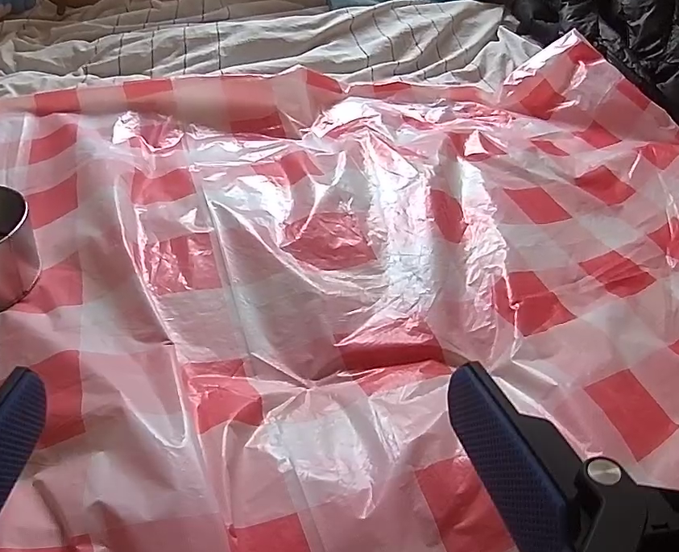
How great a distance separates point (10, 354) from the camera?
0.238 metres

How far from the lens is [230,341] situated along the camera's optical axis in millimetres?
285

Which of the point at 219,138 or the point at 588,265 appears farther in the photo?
the point at 219,138

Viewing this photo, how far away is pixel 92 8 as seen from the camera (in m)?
0.798

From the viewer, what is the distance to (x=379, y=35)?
0.786 metres

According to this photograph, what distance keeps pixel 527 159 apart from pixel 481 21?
547mm

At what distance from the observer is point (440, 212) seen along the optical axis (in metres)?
0.395

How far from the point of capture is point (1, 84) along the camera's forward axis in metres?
0.550

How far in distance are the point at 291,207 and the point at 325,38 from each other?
0.507m

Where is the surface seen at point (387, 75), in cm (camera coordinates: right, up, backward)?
(8.3, 30.8, -72.7)

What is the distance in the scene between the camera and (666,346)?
299 mm

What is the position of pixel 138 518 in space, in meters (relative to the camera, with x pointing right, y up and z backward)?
(-0.072, -0.096, -0.164)

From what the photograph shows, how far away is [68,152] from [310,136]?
253 mm

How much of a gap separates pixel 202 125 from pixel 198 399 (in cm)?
36.2

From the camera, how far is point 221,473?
7.99 inches

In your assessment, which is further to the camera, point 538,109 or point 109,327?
point 538,109

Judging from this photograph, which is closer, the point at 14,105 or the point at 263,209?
the point at 263,209

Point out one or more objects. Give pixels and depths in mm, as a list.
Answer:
- black jacket (647, 15): 626 mm
